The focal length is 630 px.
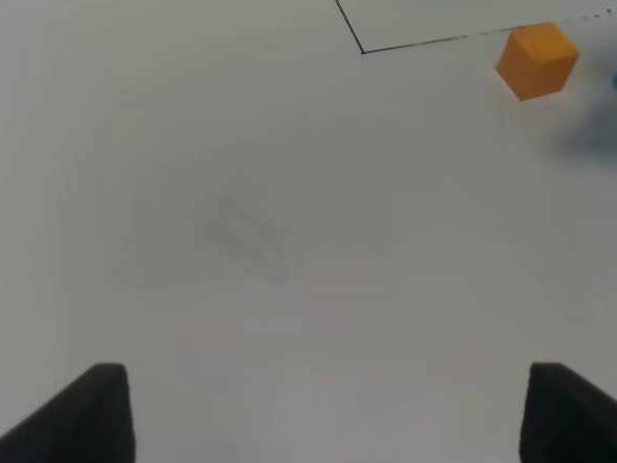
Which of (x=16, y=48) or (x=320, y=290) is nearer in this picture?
(x=320, y=290)

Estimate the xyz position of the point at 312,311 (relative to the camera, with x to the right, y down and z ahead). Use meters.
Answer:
(0.003, 0.049, 0.384)

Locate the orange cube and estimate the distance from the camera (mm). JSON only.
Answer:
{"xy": [538, 61], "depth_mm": 467}

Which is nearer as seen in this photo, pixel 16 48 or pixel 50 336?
pixel 50 336

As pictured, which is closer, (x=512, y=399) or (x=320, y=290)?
(x=512, y=399)

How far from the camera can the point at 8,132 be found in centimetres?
45.2

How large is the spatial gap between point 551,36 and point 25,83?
400 millimetres

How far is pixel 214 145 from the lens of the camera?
45.5cm

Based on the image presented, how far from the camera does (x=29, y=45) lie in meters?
0.503

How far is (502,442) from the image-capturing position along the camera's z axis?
1.132ft

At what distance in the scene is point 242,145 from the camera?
17.96 inches

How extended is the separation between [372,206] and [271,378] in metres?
0.141

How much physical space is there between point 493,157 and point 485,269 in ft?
0.321

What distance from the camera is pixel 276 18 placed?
1.765 feet

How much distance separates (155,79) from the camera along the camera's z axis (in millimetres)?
489

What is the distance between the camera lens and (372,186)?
0.441 metres

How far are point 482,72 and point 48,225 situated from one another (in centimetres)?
34.9

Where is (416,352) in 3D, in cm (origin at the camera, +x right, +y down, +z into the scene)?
(6.4, 7.2, 37.2)
